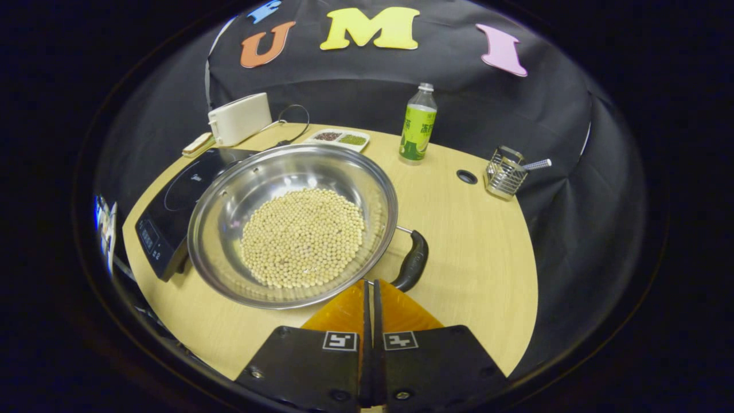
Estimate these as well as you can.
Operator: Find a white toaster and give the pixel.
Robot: (x=241, y=117)
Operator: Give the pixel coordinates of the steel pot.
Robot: (x=230, y=201)
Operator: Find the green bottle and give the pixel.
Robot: (x=417, y=124)
